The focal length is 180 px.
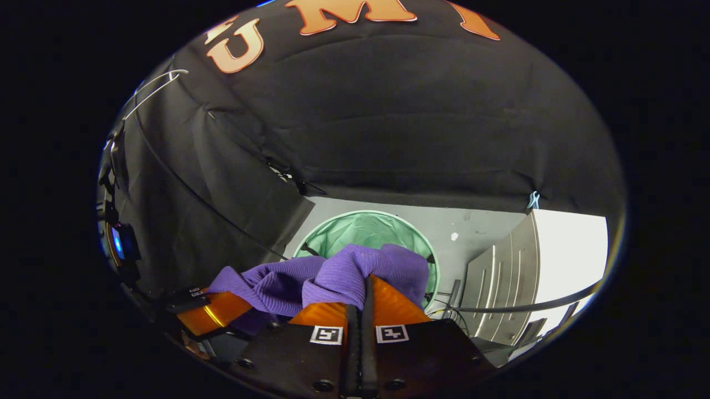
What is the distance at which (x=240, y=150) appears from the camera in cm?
77.0

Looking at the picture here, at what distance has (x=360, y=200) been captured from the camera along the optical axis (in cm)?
101.6

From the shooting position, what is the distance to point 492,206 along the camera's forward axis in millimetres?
773

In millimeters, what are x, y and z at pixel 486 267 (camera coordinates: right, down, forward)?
(406, 228, 414)

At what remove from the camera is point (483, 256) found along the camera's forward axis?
46.8 centimetres

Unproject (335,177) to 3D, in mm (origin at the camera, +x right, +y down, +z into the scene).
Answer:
(-115, -162, 960)

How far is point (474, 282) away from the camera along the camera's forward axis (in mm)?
475

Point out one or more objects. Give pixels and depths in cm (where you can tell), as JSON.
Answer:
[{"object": "white hanger", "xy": [152, 88]}, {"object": "garment", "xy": [344, 277]}, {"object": "grey slatted panel", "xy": [493, 288], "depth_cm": 32.0}]

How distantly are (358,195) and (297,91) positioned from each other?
2.277 feet

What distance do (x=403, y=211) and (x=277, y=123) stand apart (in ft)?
2.685

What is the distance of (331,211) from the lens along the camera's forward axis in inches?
41.19

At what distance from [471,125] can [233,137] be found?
1153 millimetres

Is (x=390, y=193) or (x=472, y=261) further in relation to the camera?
(x=390, y=193)

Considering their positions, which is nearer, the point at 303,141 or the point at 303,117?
the point at 303,117

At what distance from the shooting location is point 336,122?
2.148ft

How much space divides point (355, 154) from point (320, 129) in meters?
0.210

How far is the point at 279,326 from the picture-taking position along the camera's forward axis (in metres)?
0.065

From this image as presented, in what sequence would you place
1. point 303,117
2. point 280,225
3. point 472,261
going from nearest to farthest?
point 472,261 → point 303,117 → point 280,225
